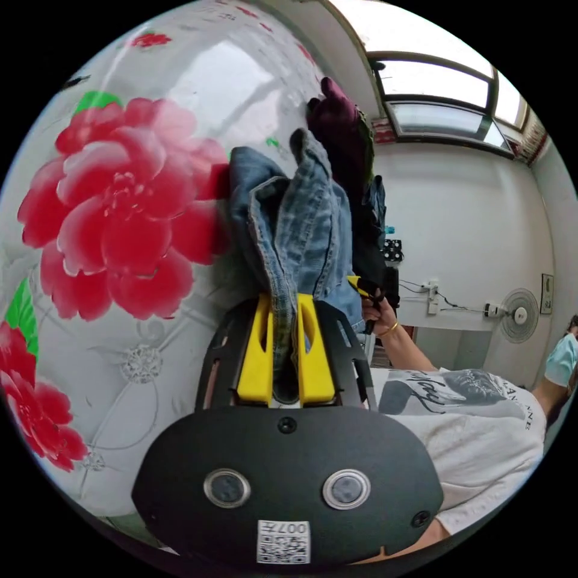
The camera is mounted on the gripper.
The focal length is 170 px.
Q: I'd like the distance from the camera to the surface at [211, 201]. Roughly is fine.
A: Approximately 14 cm
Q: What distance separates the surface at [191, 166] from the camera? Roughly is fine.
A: Approximately 12 cm
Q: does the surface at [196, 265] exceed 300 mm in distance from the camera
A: Nope
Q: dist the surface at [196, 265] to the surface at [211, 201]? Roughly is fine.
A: Approximately 7 cm
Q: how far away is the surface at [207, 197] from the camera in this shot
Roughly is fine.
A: Approximately 14 cm
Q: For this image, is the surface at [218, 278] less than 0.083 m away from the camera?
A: Nope
